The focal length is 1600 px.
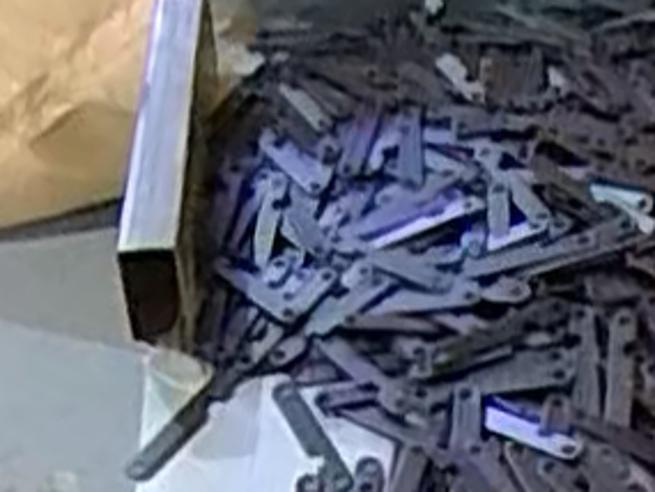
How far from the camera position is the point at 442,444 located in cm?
49.3

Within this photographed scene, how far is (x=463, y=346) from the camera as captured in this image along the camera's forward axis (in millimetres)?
525

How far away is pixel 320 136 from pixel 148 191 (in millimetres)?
98

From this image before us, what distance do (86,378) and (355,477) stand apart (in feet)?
4.117

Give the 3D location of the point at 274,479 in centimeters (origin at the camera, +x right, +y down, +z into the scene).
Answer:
(-1.6, 7.1, 49.2)

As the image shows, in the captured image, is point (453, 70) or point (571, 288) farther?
point (453, 70)

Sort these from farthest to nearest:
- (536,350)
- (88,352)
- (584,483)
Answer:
(88,352) → (536,350) → (584,483)

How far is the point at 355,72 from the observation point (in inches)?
25.83

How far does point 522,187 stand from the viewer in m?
0.582

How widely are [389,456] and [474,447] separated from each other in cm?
2.6

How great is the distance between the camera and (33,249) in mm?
1804

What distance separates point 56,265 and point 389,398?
130.9 centimetres

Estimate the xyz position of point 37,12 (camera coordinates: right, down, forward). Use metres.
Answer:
(-0.304, -0.246, 1.730)

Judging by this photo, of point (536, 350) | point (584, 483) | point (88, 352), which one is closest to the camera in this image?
point (584, 483)

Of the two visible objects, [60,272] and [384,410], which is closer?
[384,410]

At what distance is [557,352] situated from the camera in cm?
51.6

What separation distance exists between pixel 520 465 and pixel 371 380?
64 mm

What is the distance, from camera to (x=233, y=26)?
67.7 cm

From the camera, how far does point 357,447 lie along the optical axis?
499mm

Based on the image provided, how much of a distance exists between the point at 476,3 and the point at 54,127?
1135mm

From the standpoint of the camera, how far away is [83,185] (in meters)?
1.774

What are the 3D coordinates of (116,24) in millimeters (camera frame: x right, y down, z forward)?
(-223, -235, 1734)
